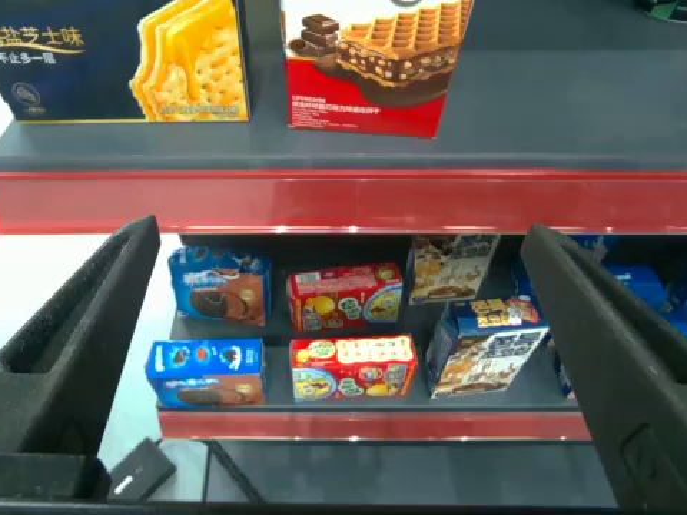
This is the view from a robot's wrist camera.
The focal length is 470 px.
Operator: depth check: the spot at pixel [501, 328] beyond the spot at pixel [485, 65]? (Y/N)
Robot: Y
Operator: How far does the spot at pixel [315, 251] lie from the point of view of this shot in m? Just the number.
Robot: 0.645
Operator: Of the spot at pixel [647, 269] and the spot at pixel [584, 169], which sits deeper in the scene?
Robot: spot at pixel [647, 269]
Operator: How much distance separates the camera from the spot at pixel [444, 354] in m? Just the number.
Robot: 0.541
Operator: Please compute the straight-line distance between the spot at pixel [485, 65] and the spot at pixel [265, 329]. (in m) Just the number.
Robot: 0.401
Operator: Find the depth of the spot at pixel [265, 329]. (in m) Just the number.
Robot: 0.602
